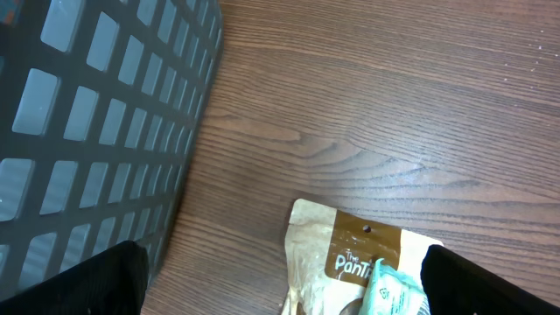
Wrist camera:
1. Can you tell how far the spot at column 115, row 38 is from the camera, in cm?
About 14.2cm
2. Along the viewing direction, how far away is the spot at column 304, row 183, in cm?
About 30.5cm
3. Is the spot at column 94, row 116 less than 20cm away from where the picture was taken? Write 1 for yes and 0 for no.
1
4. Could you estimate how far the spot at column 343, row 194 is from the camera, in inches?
About 11.8in
